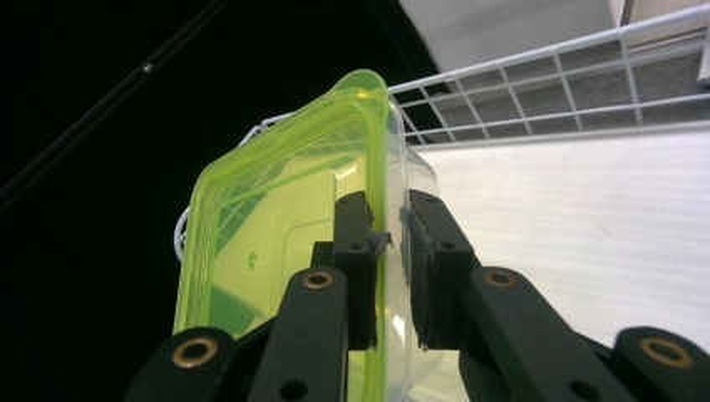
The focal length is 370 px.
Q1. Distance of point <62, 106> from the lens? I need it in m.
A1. Looks like 0.918 metres.

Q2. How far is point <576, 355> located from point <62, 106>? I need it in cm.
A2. Somewhere around 119.0 centimetres.

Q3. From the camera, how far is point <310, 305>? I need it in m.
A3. It's about 0.064 metres away.

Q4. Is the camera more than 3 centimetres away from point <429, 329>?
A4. yes

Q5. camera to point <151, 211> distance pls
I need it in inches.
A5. Somewhere near 42.4 inches.

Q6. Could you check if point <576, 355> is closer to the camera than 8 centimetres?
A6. yes

